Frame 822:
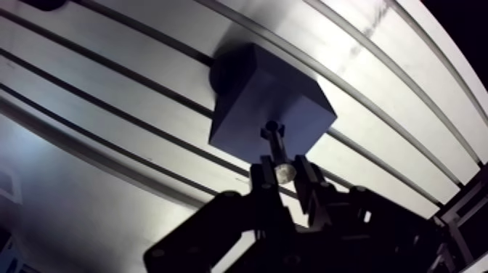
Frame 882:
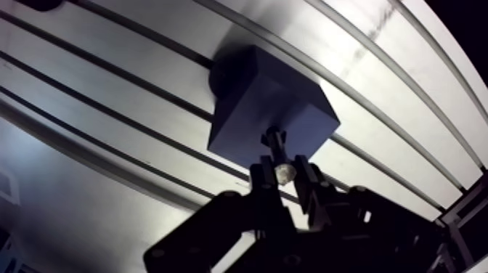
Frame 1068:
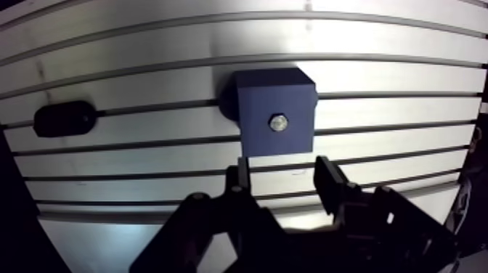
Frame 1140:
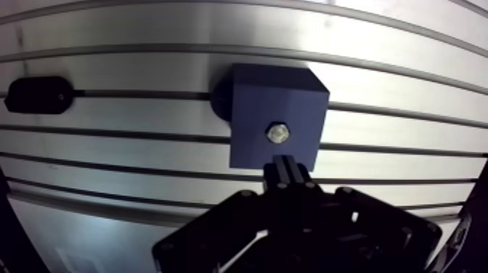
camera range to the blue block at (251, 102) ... 209mm
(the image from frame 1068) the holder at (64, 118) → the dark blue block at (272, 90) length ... 269mm
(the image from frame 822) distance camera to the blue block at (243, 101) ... 200mm
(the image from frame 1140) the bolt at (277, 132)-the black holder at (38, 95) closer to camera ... the bolt
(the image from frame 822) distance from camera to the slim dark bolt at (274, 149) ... 183mm
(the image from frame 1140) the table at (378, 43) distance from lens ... 246mm
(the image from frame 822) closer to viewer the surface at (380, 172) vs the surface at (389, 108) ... the surface at (389, 108)
